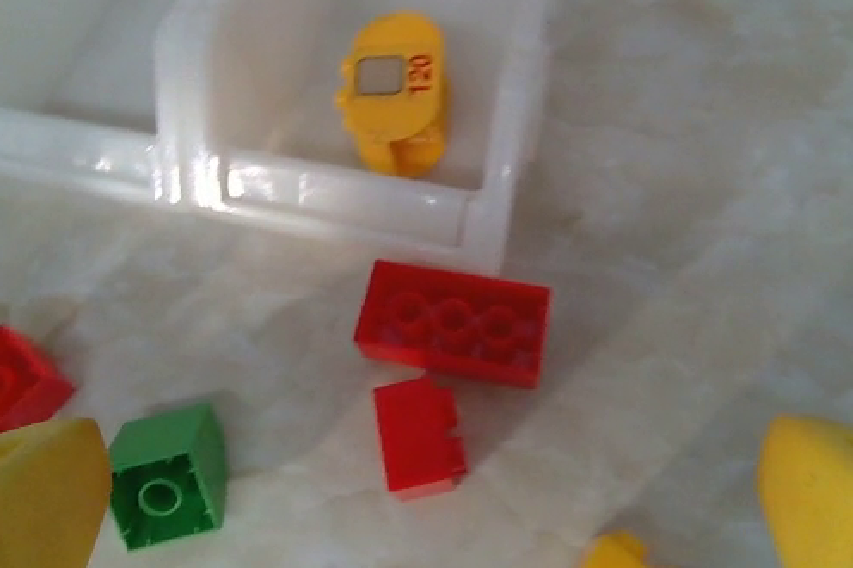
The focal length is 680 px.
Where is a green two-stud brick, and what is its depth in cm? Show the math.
Position in the image: (167, 460)
Edges: (153, 417), (182, 535)
Size in the image = sqrt((182 - 153)^2 + (535 - 417)^2) = 122 px
Real size: about 4.0 cm
Distance = focal length * real size / size in the image = 680 * 4.0 / 122 = 22.3 cm
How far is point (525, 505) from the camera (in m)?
0.22
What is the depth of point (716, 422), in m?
0.23
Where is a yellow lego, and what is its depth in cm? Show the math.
Position in the image: (392, 95)
Edges: (339, 91), (446, 96)
Size in the image = sqrt((446 - 339)^2 + (96 - 91)^2) = 107 px
Real size: about 4.3 cm
Distance = focal length * real size / size in the image = 680 * 4.3 / 107 = 27.3 cm
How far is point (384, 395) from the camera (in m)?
0.21
